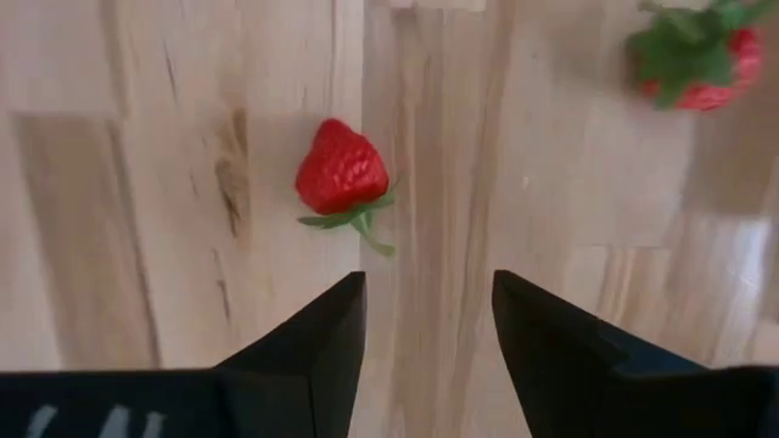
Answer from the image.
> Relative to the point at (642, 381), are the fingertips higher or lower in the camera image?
The fingertips are higher in the camera image.
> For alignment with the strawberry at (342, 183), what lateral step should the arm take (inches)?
The horizontal offset in the image from the tool tip to the strawberry at (342, 183) is 1.1in left.
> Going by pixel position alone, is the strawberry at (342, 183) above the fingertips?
Yes.
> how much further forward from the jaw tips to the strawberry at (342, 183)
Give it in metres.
The forward offset of the strawberry at (342, 183) from the gripper's fingertips along the approach axis is 0.030m.
